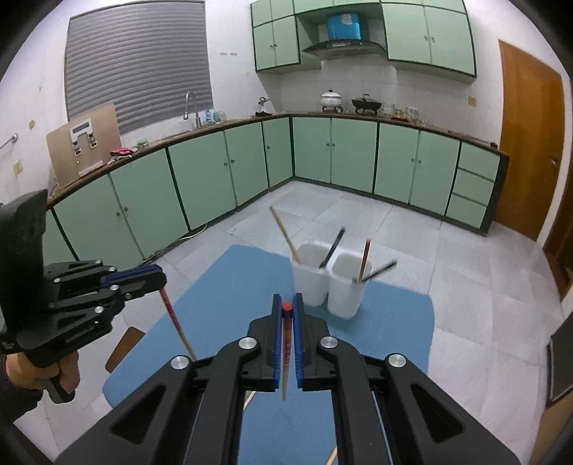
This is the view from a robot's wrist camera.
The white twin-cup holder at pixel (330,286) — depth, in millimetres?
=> 410 mm
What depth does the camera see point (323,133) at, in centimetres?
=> 198.2 cm
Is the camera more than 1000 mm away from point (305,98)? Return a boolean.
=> true
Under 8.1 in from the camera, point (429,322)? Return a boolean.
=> false
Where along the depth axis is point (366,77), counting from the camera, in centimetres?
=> 178.0 cm
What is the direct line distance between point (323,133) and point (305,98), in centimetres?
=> 86.5 cm
